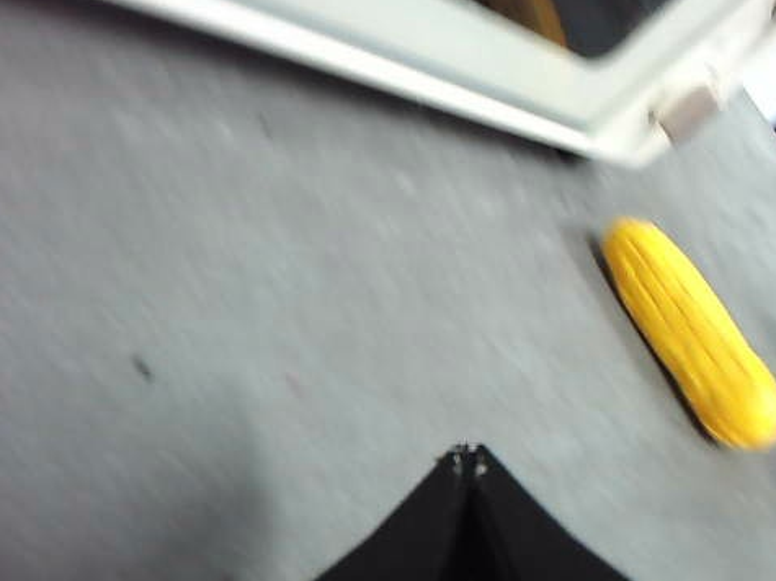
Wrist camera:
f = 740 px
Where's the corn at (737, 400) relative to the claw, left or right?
For the corn at (737, 400), it's right.
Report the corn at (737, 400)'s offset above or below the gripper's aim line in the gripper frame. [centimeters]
Move the gripper 9.0 centimeters down.
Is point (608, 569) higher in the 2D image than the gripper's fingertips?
No.
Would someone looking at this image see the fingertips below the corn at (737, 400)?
Yes.
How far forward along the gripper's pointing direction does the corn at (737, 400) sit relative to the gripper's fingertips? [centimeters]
The corn at (737, 400): 21.6 centimeters.
